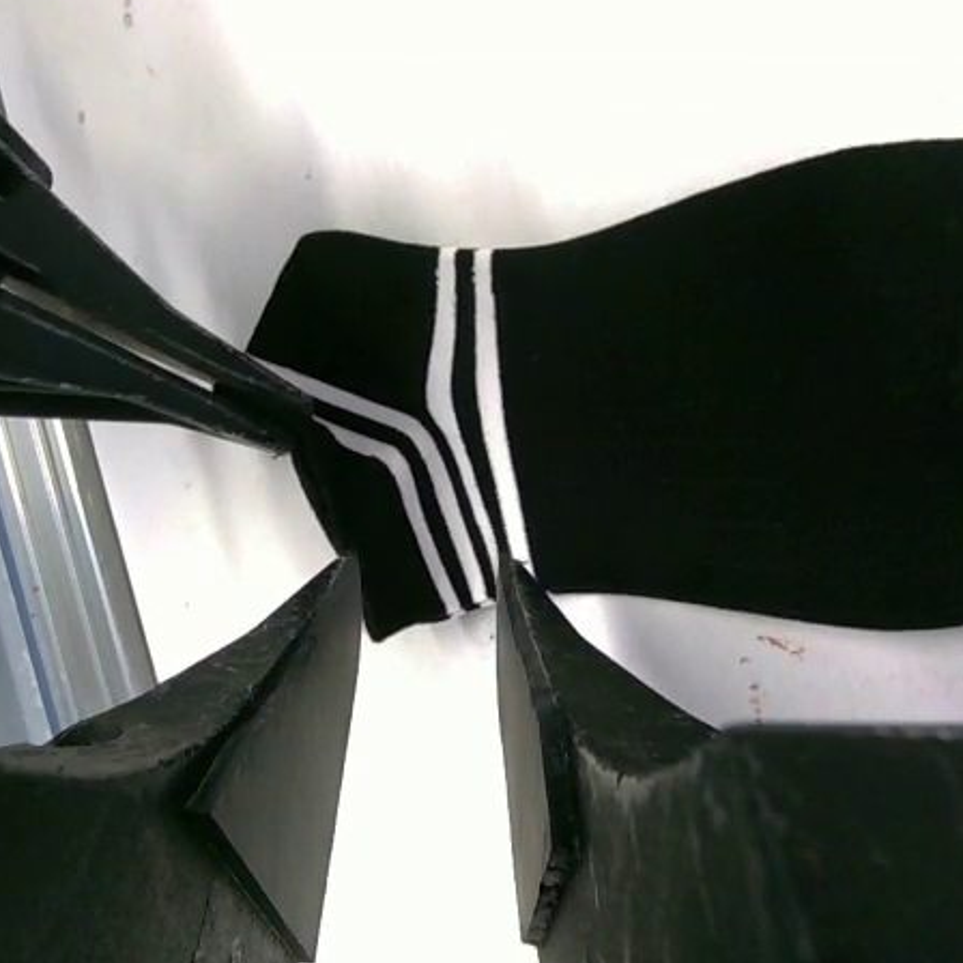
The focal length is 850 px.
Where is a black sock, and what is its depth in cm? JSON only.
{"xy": [817, 390], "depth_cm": 14.6}
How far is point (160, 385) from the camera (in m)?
0.170
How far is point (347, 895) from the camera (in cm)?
25.6
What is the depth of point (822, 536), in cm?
15.0
